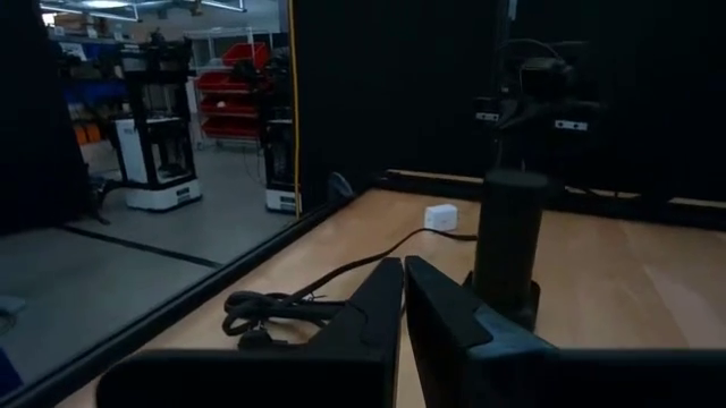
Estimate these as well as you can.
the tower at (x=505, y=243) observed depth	1.2 ft.
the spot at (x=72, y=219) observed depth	9.5 ft.
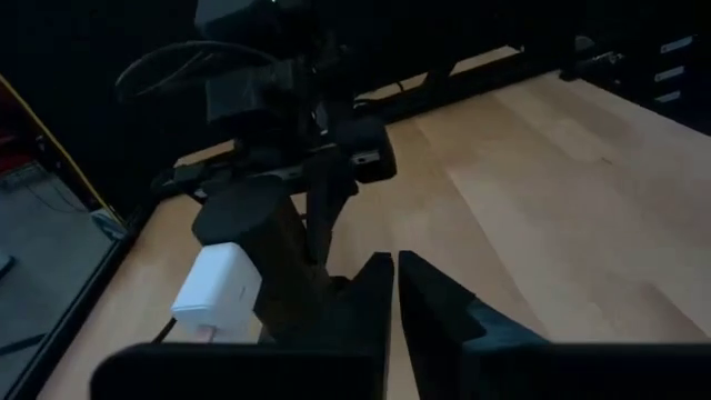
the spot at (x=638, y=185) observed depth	1.1 ft.
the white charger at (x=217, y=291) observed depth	0.6 ft.
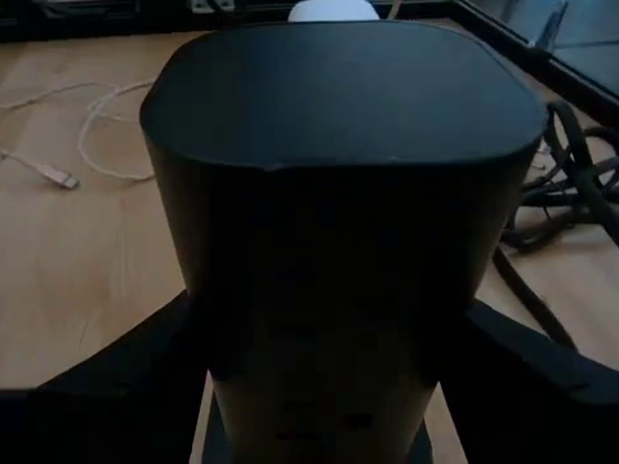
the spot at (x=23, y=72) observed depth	1.3 ft.
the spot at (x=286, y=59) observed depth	0.2 ft.
